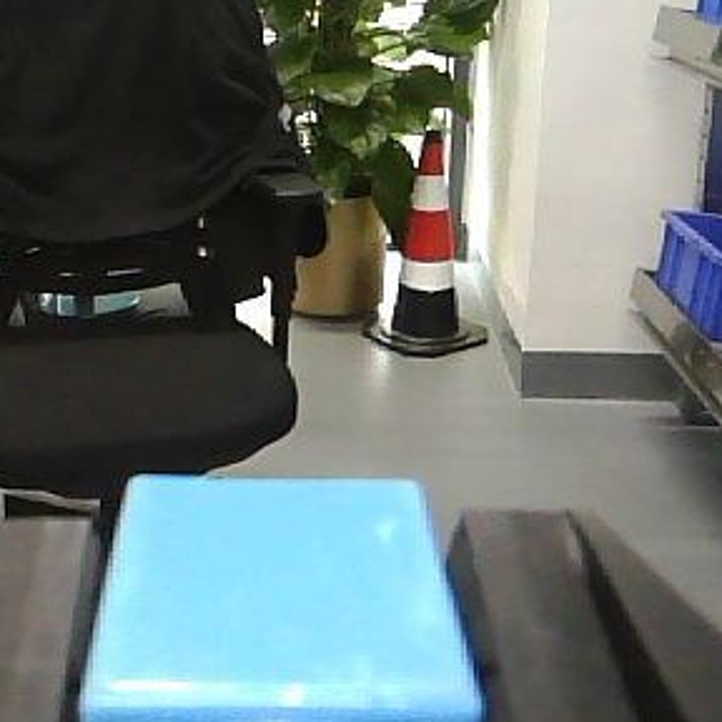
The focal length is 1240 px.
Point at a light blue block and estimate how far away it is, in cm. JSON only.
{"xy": [284, 703], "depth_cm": 8.3}
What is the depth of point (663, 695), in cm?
8.1
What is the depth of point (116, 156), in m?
1.94
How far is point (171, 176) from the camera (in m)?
1.94
